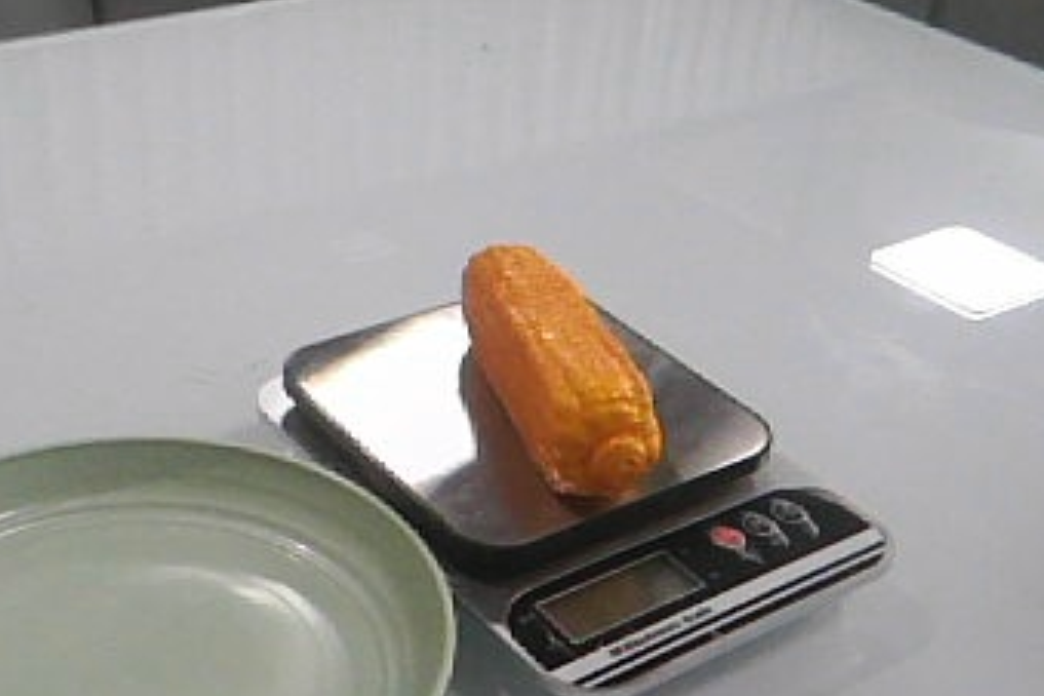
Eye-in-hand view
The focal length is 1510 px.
Which side border of the image, left or right, has more space between it and the plate located at (35,685)?
Right
Suppose the image is cut in two down the middle and only the right piece is saved. Is the plate located at (35,685) in the saved piece?
No
